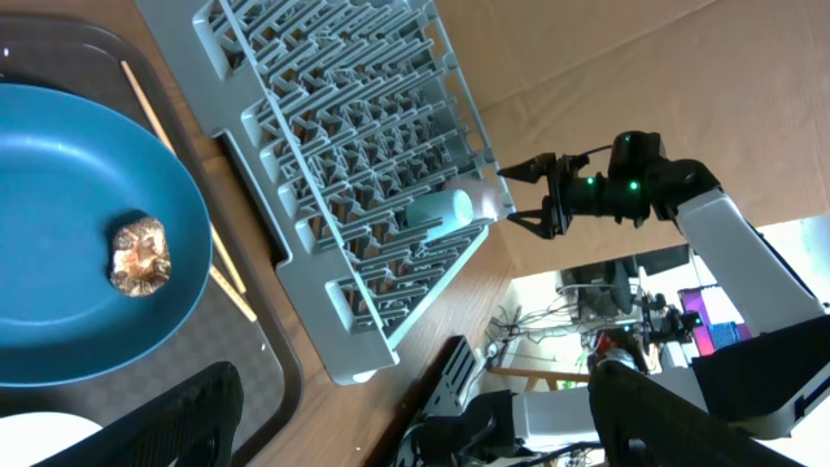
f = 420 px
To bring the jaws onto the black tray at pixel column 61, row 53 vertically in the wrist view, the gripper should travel 2.1 in up.
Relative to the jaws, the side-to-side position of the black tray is 11.6 in left.
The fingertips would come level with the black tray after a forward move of 12.0 in.
